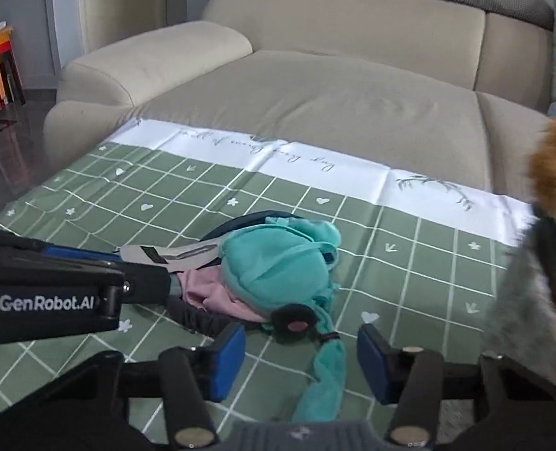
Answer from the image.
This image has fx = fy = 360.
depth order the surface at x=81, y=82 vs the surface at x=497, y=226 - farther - The surface at x=81, y=82
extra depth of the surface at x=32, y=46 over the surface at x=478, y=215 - 56.1 inches
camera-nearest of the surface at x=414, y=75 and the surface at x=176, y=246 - The surface at x=176, y=246
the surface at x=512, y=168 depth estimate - 21.2 inches
